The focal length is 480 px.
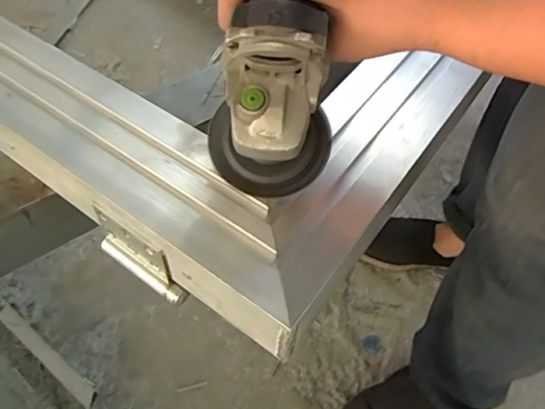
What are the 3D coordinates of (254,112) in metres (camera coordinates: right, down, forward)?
(-0.012, -0.061, 0.317)

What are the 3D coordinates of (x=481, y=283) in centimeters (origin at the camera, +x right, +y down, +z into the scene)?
(18.6, 7.1, 44.0)

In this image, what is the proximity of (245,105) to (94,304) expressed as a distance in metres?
0.667

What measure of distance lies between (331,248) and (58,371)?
637 mm

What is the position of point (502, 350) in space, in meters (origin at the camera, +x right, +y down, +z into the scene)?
(0.222, 0.141, 0.478)

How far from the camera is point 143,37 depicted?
4.269 ft

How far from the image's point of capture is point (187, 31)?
4.246 ft

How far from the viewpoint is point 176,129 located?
1.385 ft

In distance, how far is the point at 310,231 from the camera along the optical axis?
1.178ft

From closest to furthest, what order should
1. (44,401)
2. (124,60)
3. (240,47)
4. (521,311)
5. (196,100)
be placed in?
(240,47), (521,311), (196,100), (44,401), (124,60)

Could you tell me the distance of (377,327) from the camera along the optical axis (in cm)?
85.1

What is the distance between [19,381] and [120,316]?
18.9 centimetres

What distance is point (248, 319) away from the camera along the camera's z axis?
355 mm

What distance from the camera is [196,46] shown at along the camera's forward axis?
4.139 ft

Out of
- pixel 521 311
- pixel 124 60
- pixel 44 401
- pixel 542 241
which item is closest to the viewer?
pixel 542 241

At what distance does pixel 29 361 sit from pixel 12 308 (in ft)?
0.323

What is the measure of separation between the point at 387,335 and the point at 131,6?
3.783ft

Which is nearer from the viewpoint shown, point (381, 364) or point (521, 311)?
point (521, 311)

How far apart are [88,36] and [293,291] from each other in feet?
4.065

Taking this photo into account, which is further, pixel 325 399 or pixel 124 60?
pixel 124 60

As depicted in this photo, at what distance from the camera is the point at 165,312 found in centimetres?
84.6

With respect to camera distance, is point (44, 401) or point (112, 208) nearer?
point (112, 208)

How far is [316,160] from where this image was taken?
37.6 cm
